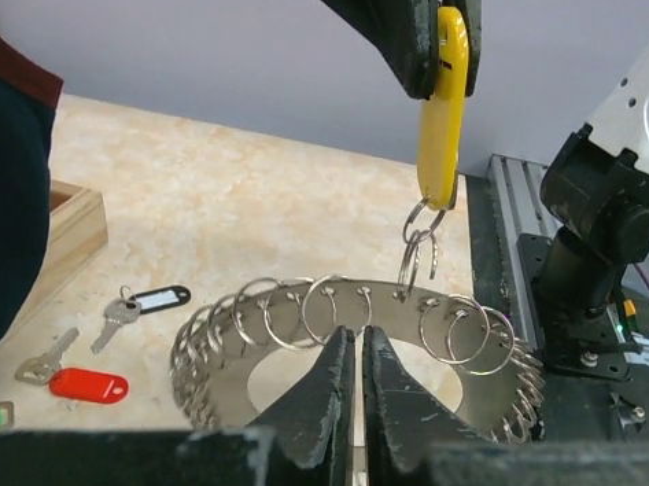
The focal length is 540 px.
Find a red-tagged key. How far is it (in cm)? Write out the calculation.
Location: (70, 383)
Edge pixels: (50, 379), (126, 392)
Span in the image = √((126 − 50)² + (392 − 379)²) = 77 px
Physical span ≈ 4.8 cm
Distance from the camera = focal length × physical span / span in the image = 540 × 4.8 / 77 = 33.7 cm
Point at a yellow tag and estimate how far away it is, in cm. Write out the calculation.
Location: (442, 109)
Edge pixels: (432, 209), (452, 7)
Span in the image = √((452 − 432)² + (209 − 7)²) = 203 px
Physical span ≈ 4.7 cm
Distance from the camera = focal length × physical span / span in the image = 540 × 4.7 / 203 = 12.5 cm
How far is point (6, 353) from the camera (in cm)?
35.4
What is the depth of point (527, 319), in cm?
47.3
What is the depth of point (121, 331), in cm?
38.7
